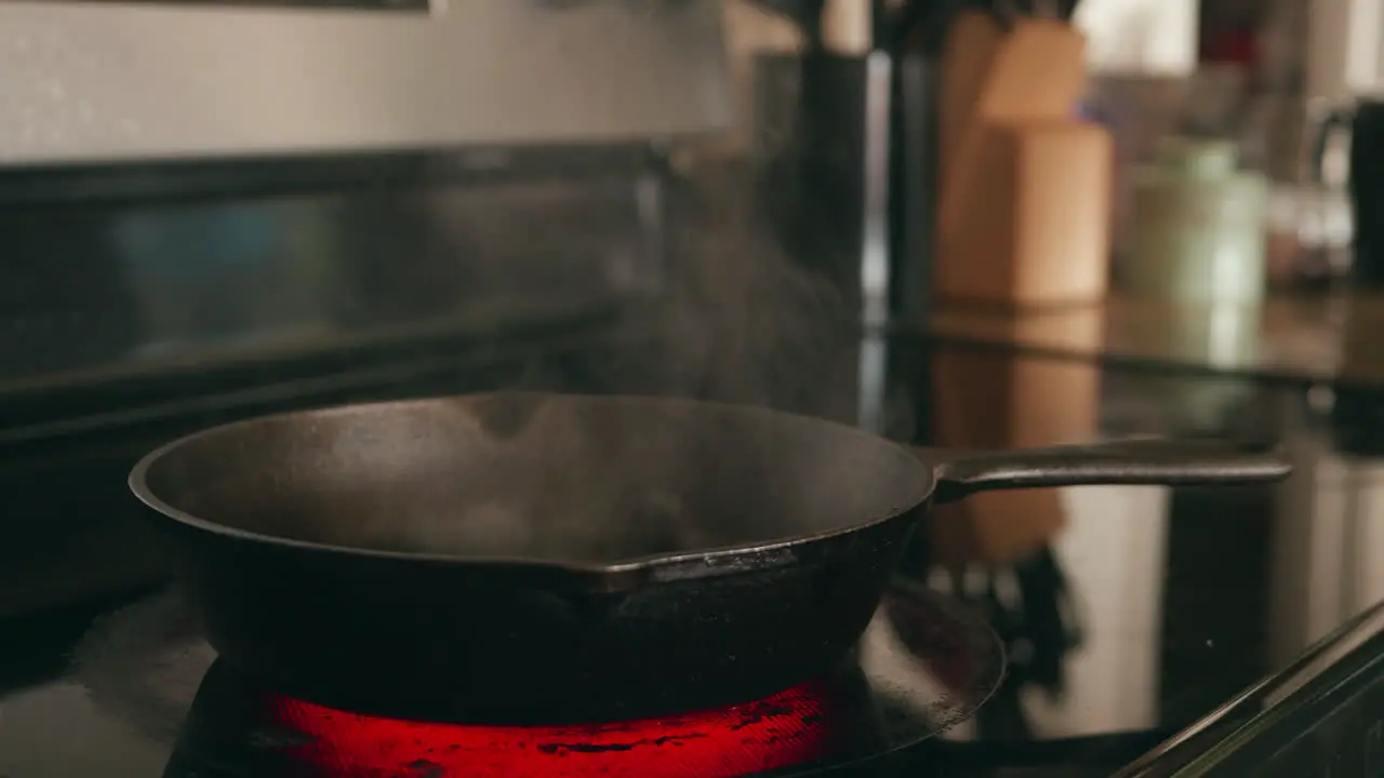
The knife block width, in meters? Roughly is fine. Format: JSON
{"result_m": 0.11}
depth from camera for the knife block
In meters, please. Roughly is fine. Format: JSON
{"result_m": 1.65}
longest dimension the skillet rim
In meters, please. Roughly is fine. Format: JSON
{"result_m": 0.23}
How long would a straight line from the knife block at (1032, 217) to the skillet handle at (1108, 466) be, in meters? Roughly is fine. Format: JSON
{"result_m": 0.87}
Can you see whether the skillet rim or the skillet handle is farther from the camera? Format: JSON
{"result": "skillet handle"}
